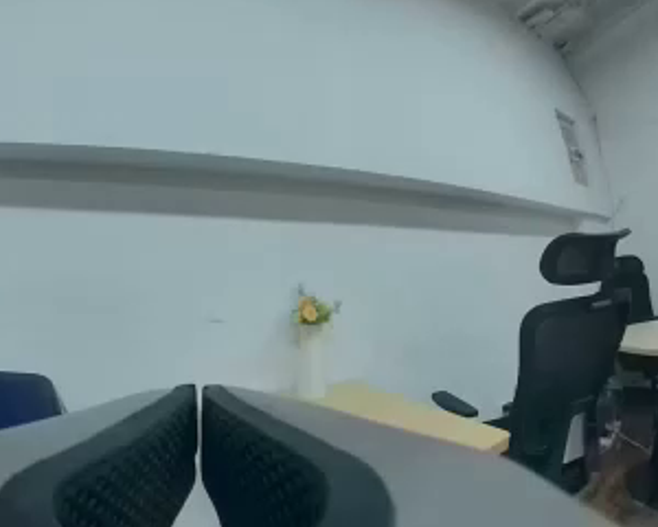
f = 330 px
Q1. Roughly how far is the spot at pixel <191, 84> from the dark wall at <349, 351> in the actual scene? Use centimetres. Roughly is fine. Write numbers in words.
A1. not visible

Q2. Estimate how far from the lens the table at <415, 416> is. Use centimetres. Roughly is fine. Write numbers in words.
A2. ninety-eight centimetres

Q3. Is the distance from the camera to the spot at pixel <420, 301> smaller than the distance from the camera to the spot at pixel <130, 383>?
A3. nope

